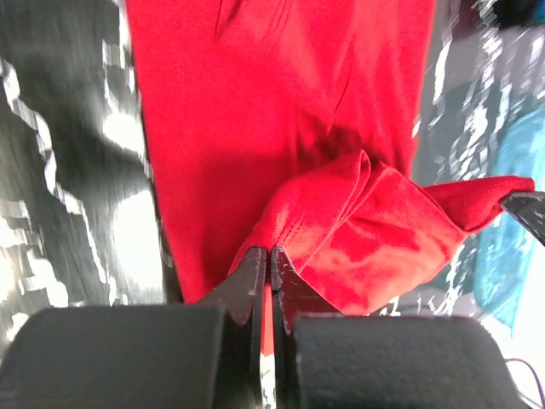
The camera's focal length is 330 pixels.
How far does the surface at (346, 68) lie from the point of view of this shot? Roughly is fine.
22 cm.

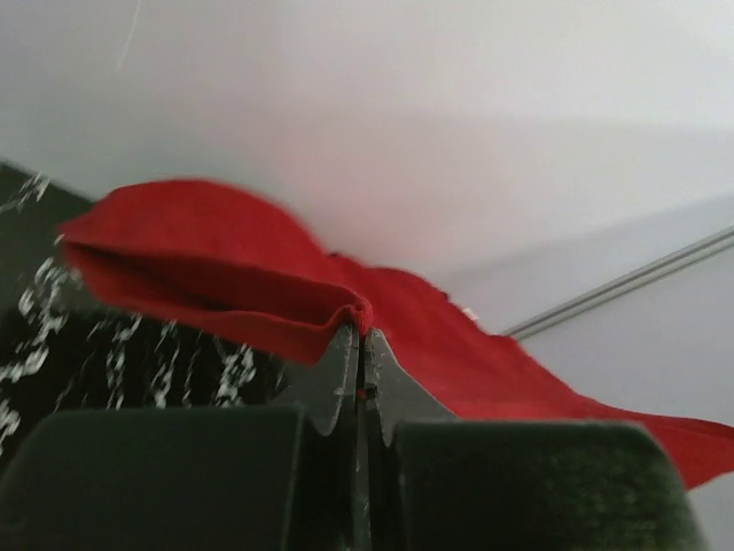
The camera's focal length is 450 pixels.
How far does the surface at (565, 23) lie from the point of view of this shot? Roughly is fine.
50 cm.

